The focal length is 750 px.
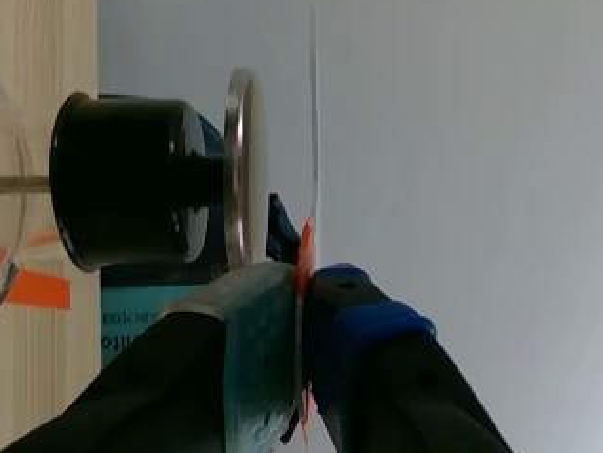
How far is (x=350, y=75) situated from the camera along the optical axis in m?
0.978

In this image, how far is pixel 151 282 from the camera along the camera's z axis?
626mm

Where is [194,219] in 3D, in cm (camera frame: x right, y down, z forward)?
(-2.2, -0.1, 16.3)

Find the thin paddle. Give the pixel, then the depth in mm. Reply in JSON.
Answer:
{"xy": [314, 128], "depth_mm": 1025}

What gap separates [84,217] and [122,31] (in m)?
0.854

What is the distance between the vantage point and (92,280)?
53.6 centimetres

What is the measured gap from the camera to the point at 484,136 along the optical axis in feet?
3.335

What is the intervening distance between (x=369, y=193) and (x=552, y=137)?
26.8cm

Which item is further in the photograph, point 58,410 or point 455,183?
point 455,183

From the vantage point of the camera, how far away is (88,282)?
532 millimetres

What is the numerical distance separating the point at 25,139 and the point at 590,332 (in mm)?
1049

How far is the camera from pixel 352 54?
37.86 inches

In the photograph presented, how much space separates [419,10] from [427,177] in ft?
0.796

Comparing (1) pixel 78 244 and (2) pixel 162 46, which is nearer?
(1) pixel 78 244

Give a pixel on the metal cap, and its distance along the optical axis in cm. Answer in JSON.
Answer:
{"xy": [242, 168], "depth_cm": 15.4}

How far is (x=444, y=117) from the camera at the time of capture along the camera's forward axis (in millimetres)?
1005

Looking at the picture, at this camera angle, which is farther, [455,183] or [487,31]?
[455,183]

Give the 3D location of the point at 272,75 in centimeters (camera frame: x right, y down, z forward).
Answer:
(-3.5, -19.4, 98.4)

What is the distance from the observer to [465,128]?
3.322ft
